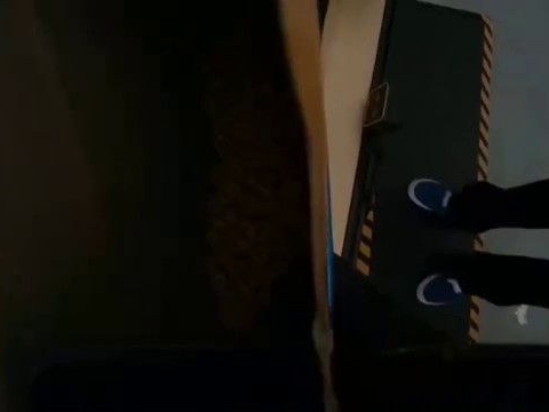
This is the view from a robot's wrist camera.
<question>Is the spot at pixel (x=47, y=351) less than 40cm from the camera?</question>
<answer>Yes</answer>
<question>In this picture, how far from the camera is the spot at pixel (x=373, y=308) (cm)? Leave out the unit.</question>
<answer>7.0</answer>
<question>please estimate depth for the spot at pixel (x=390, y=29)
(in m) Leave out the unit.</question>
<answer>0.451</answer>
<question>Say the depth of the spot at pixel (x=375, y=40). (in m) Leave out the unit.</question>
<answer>0.445</answer>
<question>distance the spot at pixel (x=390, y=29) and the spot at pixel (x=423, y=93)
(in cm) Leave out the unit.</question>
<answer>8.9</answer>
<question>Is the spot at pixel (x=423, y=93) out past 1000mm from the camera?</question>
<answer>No</answer>
